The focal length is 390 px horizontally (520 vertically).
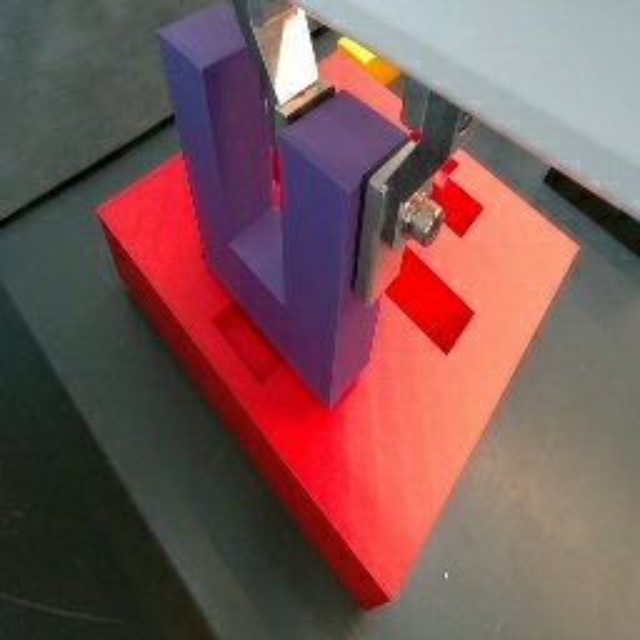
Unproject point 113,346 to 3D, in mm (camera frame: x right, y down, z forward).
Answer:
(-132, 12, 259)

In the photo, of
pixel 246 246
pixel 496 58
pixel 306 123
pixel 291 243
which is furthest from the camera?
pixel 246 246

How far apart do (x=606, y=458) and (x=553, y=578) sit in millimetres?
82

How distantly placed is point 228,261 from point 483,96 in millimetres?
149

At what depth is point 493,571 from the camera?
22.6 centimetres

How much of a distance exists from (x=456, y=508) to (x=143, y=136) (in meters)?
0.337

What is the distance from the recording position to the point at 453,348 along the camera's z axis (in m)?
0.225

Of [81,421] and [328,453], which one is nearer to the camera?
[328,453]

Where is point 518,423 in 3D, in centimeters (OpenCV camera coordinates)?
(14.3, 5.3, 26.9)

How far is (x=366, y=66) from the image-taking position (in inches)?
14.90

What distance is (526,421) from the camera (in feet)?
0.888

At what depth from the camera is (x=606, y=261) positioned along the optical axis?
1.144 ft

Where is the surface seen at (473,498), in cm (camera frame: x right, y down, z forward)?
(10.1, 8.3, 24.3)

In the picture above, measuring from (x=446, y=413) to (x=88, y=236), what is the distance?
27.0 centimetres

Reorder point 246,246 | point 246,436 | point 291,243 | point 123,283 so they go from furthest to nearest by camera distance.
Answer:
point 123,283
point 246,436
point 246,246
point 291,243

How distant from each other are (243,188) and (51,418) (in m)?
0.136

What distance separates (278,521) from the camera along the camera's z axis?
8.82 inches

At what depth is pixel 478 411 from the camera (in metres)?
0.209

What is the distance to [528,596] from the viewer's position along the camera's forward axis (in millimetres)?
222

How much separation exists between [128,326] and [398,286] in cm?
18.9

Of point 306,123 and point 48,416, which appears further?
point 48,416

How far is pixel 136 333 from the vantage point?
0.867ft

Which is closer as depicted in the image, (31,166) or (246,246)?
(246,246)
